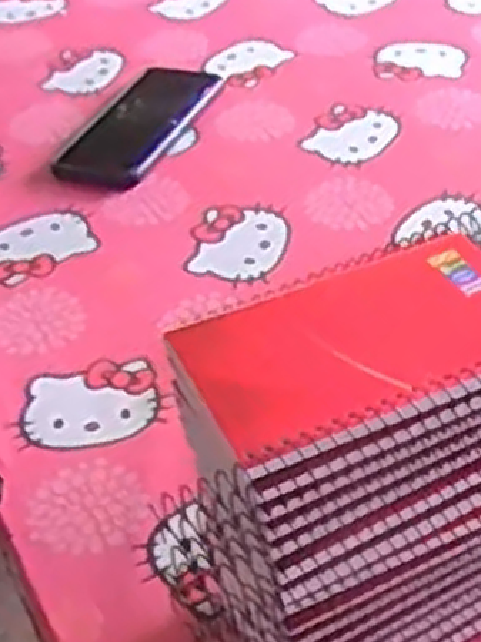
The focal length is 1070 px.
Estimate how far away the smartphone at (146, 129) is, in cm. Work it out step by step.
Edges: (81, 186), (196, 71)
True span across the line of sight ≈ 13.2 cm
Span in pixels = √((196 - 81)² + (186 - 71)²) = 163 px
Depth = focal length · true span / span in pixels = 1070 · 13.2 / 163 = 86.7 cm
